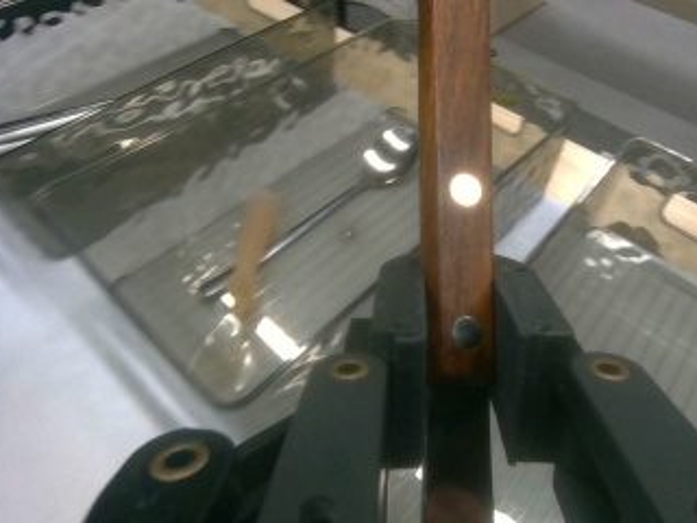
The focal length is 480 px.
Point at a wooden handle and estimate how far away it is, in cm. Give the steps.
Location: (454, 68)
Endpoints: (422, 190), (491, 190)
Size in the image = 491 - 422 = 69 px
True size ≈ 1.3 cm
Depth = focal length * true size / size in the image = 480 * 1.3 / 69 = 9.0 cm
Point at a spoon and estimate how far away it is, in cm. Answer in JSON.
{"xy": [390, 153], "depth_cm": 33.2}
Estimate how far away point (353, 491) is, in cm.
4.8
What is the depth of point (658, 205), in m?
0.292
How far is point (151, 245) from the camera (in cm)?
29.7
